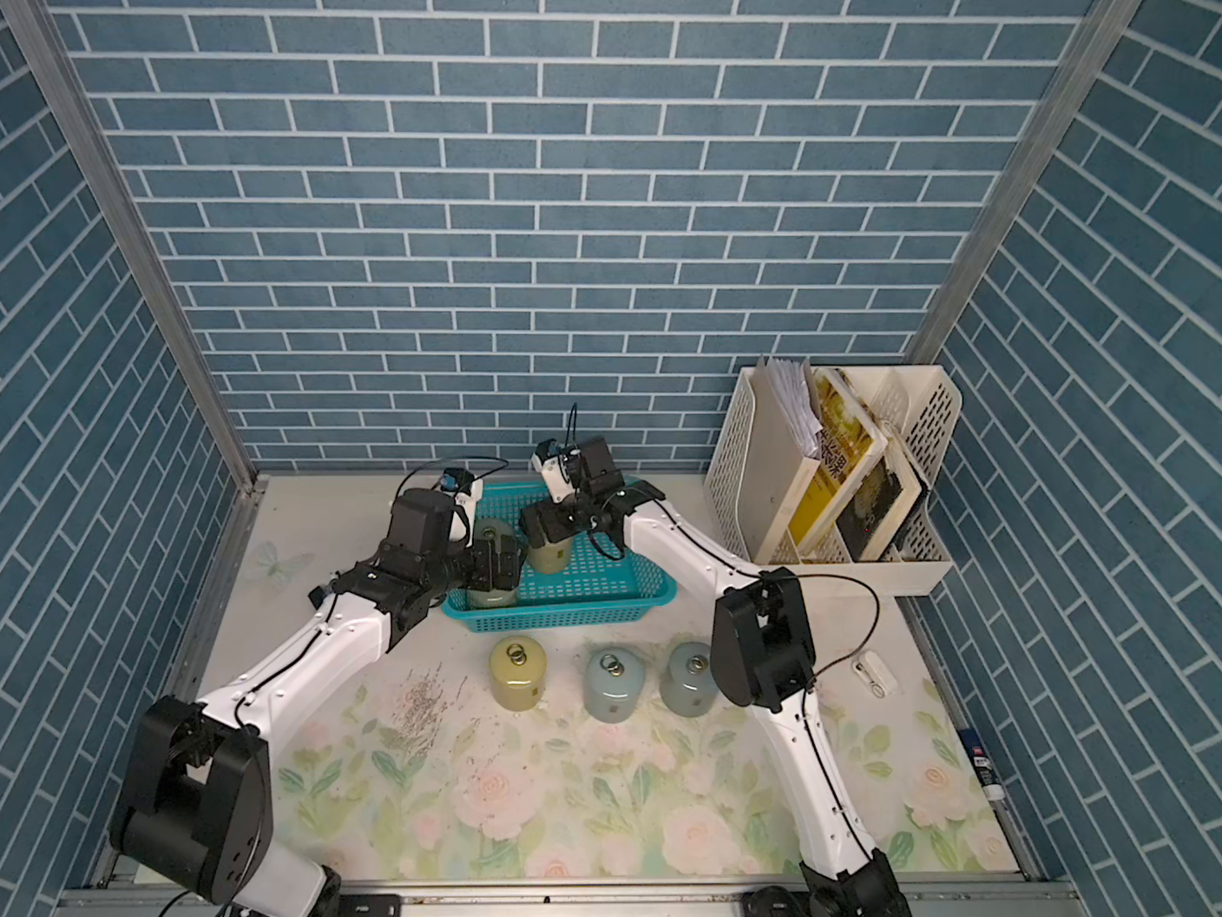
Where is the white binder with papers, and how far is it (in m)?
(785, 418), 0.887 m
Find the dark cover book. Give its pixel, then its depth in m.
(869, 519), 1.023 m
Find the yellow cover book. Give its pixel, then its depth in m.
(852, 439), 0.942 m
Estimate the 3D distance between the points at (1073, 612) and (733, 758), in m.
0.453
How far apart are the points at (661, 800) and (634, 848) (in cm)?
7.5
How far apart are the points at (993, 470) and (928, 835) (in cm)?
51.1
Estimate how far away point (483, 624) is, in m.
0.975
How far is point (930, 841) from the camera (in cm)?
82.4
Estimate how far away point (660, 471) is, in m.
1.267
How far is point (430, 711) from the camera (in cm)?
92.9
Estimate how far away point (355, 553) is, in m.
1.117
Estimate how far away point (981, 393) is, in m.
0.943
